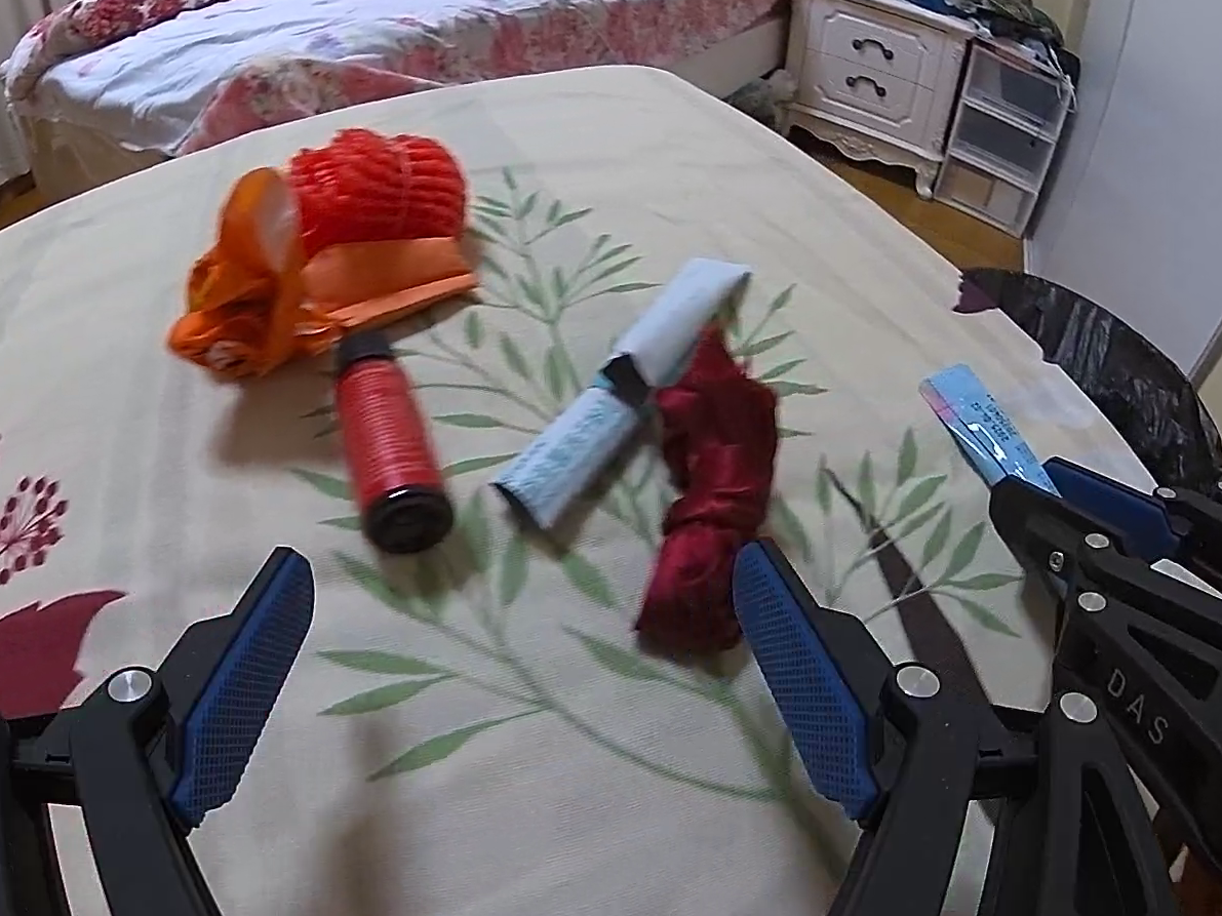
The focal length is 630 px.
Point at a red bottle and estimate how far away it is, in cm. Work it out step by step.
Pixel: (390, 447)
Edge pixels: (344, 454), (429, 433)
Span in pixels = √((429 - 344)² + (454 - 433)²) = 88 px
Physical span ≈ 2.3 cm
Depth = focal length · physical span / span in pixels = 630 · 2.3 / 88 = 16.5 cm
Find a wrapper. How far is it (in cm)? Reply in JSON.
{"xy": [979, 425], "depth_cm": 16.7}
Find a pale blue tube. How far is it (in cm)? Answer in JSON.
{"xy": [617, 409], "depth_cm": 17.4}
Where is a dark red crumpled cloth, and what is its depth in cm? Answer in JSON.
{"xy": [712, 480], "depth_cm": 14.3}
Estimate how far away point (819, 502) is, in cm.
15.9
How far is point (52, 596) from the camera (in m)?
0.142
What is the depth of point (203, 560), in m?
0.154
